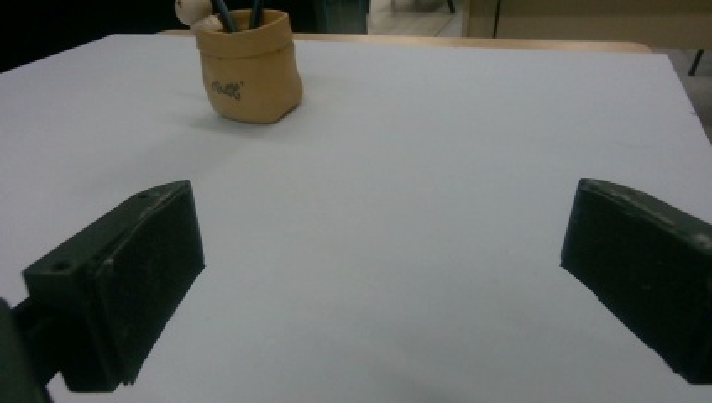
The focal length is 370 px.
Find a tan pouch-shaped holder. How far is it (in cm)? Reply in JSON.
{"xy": [249, 71], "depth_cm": 28.6}
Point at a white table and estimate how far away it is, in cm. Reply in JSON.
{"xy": [437, 151], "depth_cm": 25.6}
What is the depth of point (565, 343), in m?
0.142
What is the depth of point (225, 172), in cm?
26.5
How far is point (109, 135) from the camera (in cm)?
33.5
